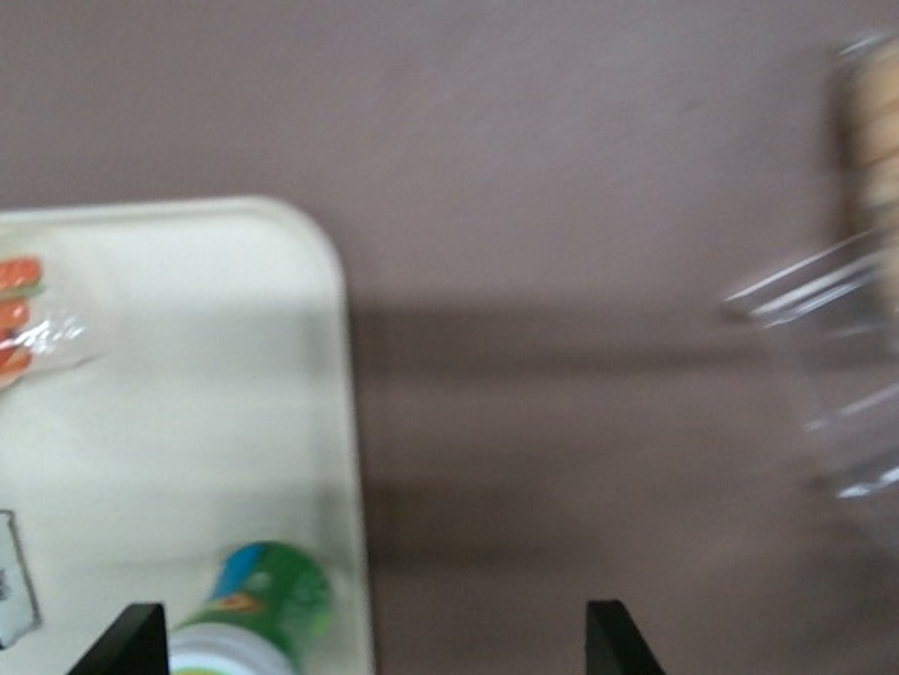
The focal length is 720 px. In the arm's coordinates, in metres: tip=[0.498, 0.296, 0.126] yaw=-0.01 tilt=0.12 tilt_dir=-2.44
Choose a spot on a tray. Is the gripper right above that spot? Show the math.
Tray: at (199, 440)
Going straight down, the gripper lands at: (437, 422)
Error right in the image: about -0.100 m
Error up in the image: about -0.007 m
Image right, in the arm's axes = (cos(yaw), sin(yaw)) = (cos(-0.01), sin(-0.01)) = (1.000, -0.010)
Image up, in the arm's axes = (-sin(yaw), cos(yaw)) = (0.010, 1.000)
Move = error right * image right + error up * image up = -0.100 * (1.000, -0.010) + (-0.007) * (0.010, 1.000) = (-0.100, -0.006) m
Target = tip + move = (0.498, 0.296) + (-0.100, -0.006) = (0.398, 0.290) m
Distance to move = sqrt((-0.100)^2 + (-0.006)^2) = 0.100 m
Lined up (within 0.02 m)? 0.100 >= 0.02, so no
